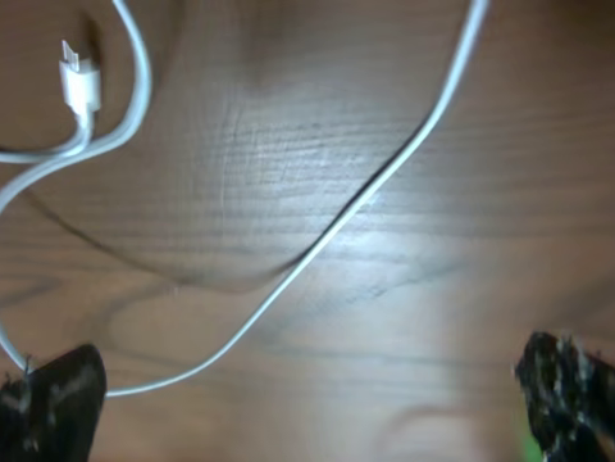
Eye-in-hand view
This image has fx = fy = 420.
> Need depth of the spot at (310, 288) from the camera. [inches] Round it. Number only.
7
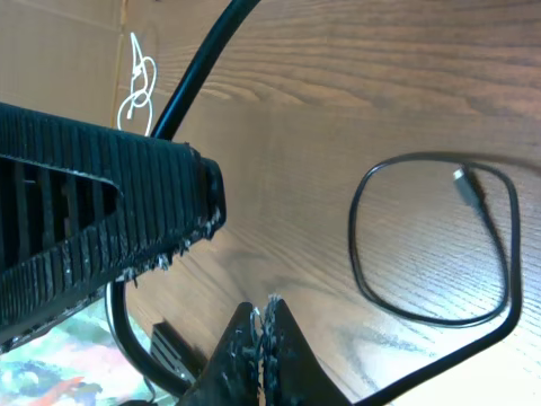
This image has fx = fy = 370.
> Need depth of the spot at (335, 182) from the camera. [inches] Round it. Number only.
14
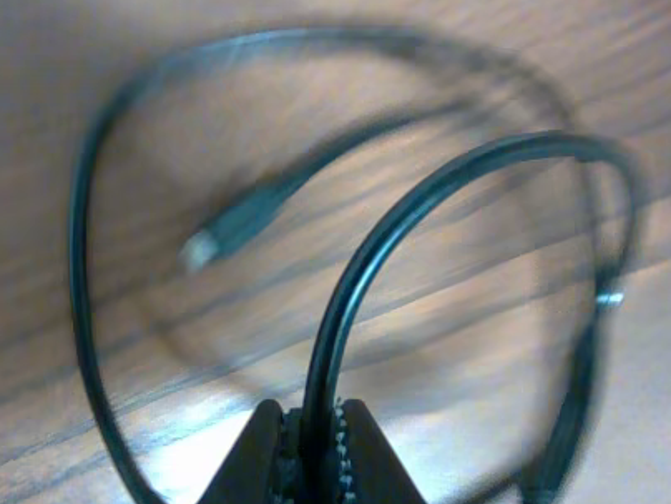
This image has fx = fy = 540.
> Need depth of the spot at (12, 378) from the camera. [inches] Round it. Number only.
5
